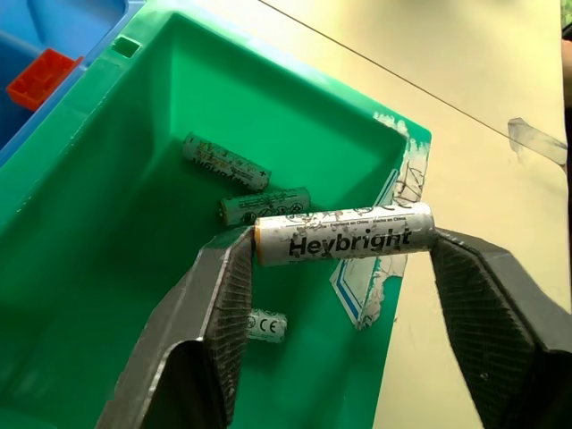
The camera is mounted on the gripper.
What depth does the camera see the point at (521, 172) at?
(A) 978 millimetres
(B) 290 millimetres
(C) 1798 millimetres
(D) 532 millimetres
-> (B) 290 millimetres
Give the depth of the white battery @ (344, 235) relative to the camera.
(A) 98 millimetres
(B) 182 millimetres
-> (A) 98 millimetres
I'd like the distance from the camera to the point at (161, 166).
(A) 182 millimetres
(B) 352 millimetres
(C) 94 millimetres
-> (A) 182 millimetres
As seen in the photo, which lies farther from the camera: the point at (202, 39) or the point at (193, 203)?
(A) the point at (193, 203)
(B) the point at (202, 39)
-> (A) the point at (193, 203)
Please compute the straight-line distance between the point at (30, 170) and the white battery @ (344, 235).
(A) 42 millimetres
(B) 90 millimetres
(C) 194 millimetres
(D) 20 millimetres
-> (B) 90 millimetres
